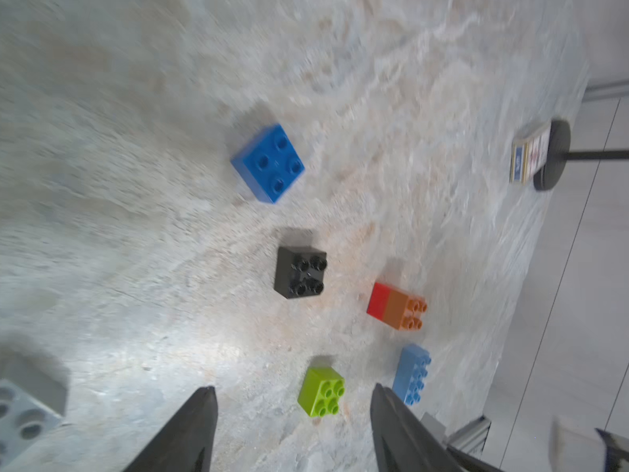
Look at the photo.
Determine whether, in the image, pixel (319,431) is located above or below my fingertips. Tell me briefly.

In the image, pixel (319,431) is below the fingertips.

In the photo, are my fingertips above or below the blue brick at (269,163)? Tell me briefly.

In the photo, the fingertips are below the blue brick at (269,163).

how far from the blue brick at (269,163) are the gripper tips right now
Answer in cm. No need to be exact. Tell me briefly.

The blue brick at (269,163) sits 11cm from the gripper's fingertips.

